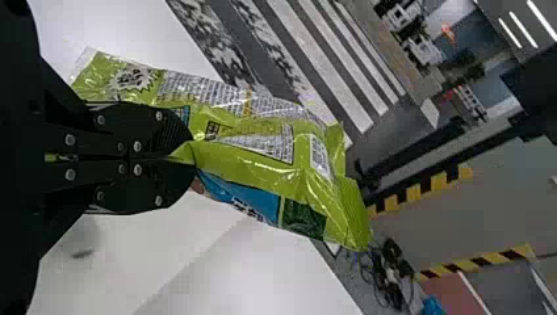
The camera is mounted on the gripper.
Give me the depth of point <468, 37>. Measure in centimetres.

1171.9 cm.

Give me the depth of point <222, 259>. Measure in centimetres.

44.1 cm.

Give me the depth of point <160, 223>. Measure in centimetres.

36.2 cm.

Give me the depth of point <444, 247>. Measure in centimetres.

204.4 cm.

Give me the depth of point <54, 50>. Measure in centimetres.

38.0 cm.

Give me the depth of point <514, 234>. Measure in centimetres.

179.0 cm.

